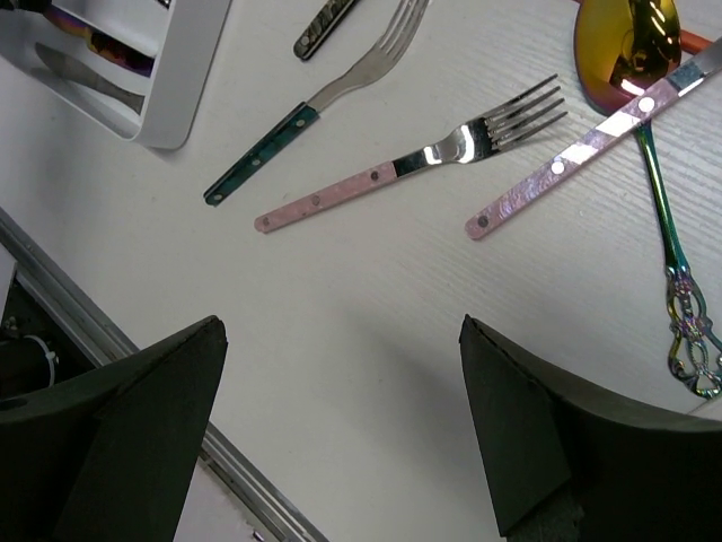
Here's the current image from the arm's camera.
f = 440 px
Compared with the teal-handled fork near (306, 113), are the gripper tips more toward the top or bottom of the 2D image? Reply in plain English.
The gripper tips are nearer the bottom of the 2D image than the teal-handled fork near (306, 113).
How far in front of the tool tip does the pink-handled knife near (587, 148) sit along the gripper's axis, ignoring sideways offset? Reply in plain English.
0.108 meters forward.
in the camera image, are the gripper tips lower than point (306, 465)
No.
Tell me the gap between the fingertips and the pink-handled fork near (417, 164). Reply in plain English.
approx 0.148 meters
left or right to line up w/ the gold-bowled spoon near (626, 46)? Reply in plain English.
I'd say right.
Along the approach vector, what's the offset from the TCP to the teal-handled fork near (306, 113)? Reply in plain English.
Roughly 0.189 meters.
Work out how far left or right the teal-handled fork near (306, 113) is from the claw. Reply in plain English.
My estimate is 0.032 meters to the left.
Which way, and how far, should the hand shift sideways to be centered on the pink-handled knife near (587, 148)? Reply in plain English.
0.118 meters to the right.
